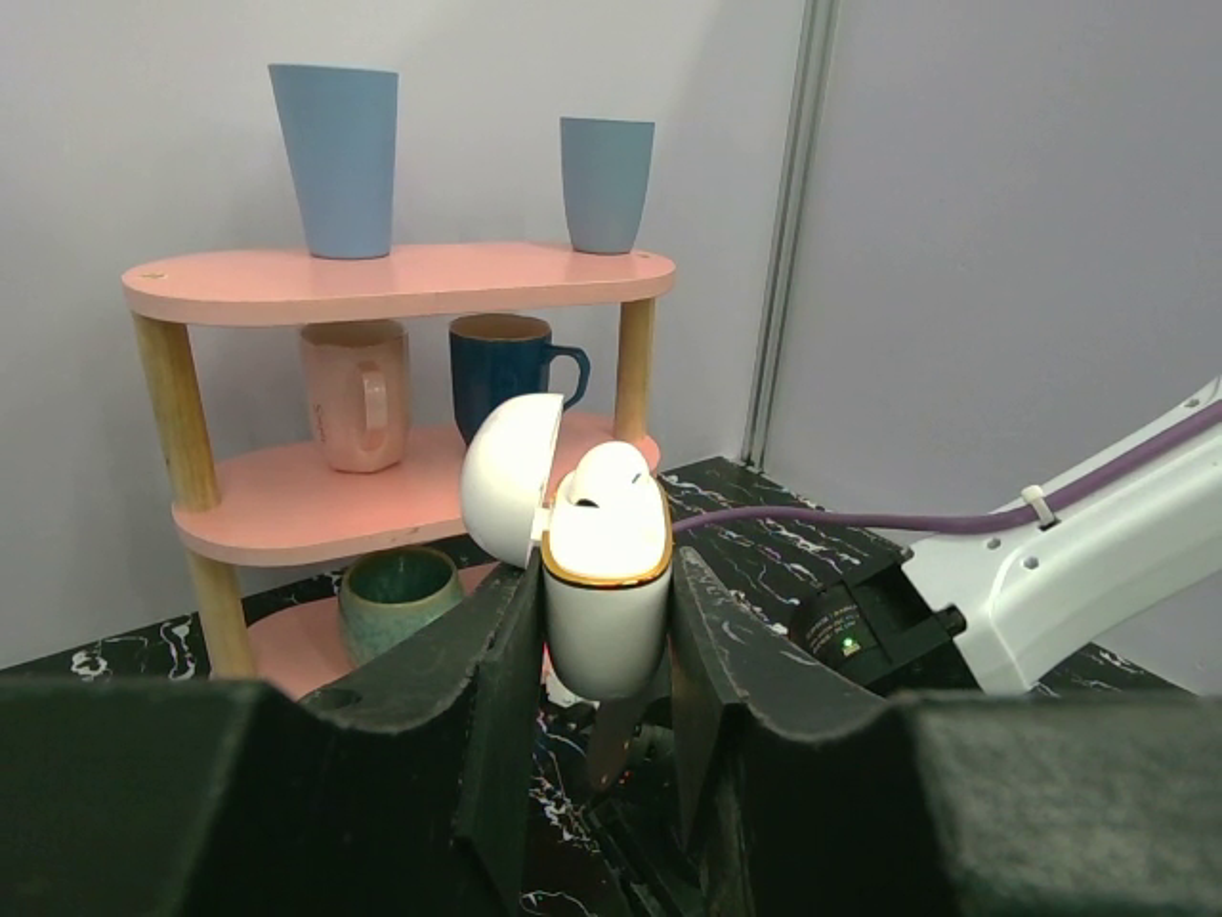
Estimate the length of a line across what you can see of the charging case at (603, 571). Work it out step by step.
Physical size ≈ 5.3 cm
Edge pixels: (500, 405), (660, 661)
Size in pixels = √((660 − 500)² + (661 − 405)²) = 302 px
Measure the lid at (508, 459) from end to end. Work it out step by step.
Physical size ≈ 2.9 cm
Edge pixels: (486, 550), (524, 396)
Size in pixels = √((524 − 486)² + (550 − 396)²) = 159 px
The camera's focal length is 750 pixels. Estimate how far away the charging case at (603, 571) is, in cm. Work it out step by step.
Depth = focal length × physical size ÷ size in pixels = 750 × 5.3 ÷ 302 = 13.2 cm
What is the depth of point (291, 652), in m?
0.65
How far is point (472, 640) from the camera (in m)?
0.09
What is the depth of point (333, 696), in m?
0.07
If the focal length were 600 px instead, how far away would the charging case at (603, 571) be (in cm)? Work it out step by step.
Depth = focal length × physical size ÷ size in pixels = 600 × 5.3 ÷ 302 = 10.5 cm
